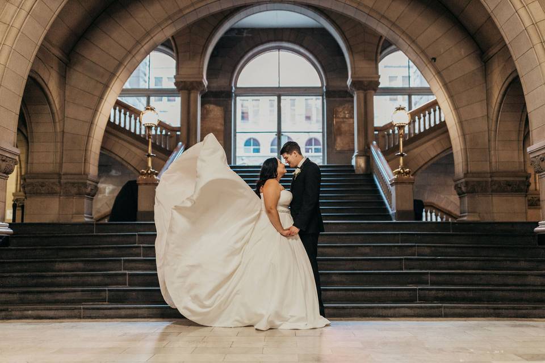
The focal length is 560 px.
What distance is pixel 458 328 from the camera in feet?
18.1

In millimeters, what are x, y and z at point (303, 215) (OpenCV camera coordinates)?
(323, 358, 5867)

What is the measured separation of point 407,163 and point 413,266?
9.17 metres

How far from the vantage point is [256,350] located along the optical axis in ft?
14.5

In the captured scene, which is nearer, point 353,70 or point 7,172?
point 7,172

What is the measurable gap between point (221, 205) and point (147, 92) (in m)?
15.7

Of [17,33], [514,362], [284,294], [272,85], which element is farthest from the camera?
[272,85]

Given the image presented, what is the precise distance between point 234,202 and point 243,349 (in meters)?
1.79

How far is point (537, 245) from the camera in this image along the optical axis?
8.25 metres

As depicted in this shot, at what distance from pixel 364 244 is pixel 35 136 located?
7.71 m

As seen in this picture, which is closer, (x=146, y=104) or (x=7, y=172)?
(x=7, y=172)

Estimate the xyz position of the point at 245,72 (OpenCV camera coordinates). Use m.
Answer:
(-0.97, -3.95, 20.30)

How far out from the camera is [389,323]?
5.92 m

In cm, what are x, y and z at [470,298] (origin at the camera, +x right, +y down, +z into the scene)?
(243, 143, 689)

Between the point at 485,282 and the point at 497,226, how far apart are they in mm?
2171

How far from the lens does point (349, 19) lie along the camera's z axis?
16672 mm

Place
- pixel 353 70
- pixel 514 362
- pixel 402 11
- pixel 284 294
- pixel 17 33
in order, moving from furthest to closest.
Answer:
pixel 353 70, pixel 402 11, pixel 17 33, pixel 284 294, pixel 514 362

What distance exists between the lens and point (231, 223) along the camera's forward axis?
230 inches

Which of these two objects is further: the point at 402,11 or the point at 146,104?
the point at 146,104

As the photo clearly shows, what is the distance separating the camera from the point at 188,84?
16406mm

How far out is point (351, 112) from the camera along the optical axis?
19.3m

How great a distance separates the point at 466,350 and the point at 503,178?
28.7 ft

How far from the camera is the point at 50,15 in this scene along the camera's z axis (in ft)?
29.3
